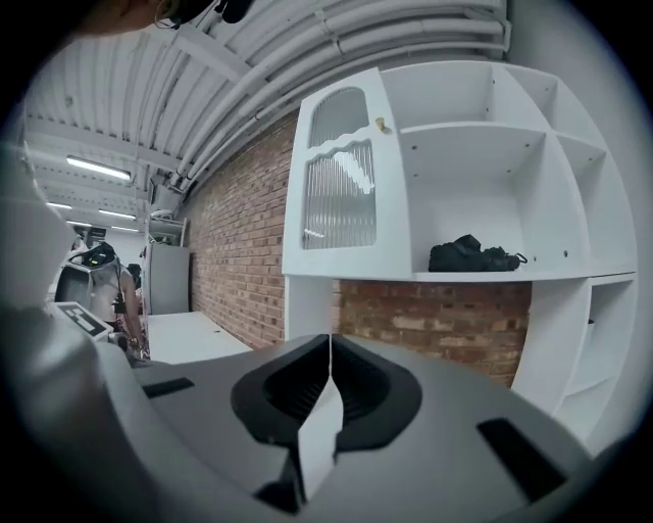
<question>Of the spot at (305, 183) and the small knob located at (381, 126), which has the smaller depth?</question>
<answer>the small knob located at (381, 126)</answer>
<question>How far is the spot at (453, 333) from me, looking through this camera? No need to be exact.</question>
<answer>43 cm</answer>
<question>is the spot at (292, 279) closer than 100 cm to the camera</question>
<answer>yes</answer>
